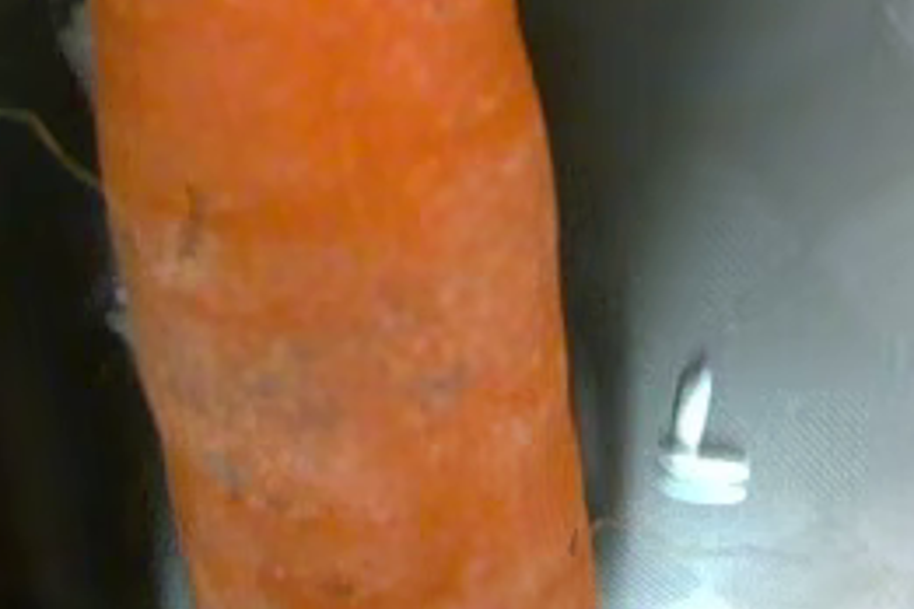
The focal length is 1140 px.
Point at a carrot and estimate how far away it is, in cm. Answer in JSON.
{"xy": [316, 96], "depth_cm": 5.6}
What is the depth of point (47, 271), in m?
0.077
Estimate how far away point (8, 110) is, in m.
0.070
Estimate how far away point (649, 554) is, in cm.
9.7
